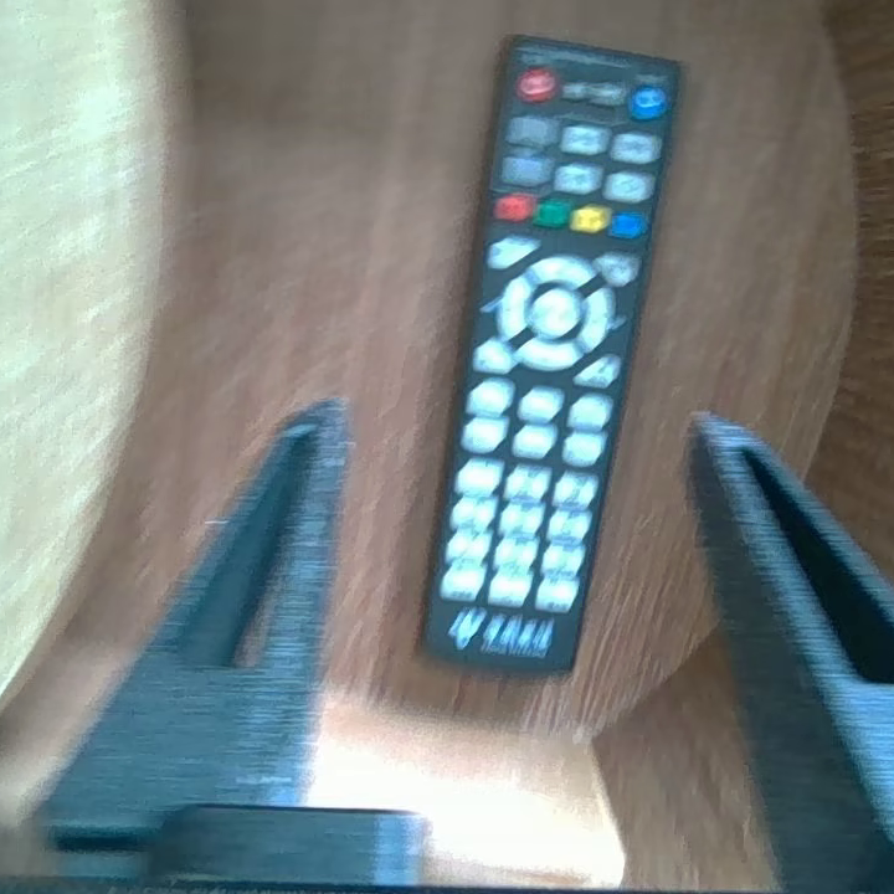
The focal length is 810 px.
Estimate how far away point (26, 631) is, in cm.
15.6
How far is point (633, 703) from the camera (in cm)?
27.5
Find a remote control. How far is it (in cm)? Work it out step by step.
Location: (587, 97)
Edge pixels: (496, 670), (595, 48)
Apparent size = sqrt((595 - 496)^2 + (670 - 48)^2) = 630 px
Actual size: about 18.4 cm
Distance from the camera = focal length * actual size / apparent size = 810 * 18.4 / 630 = 23.7 cm
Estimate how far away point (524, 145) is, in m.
0.222
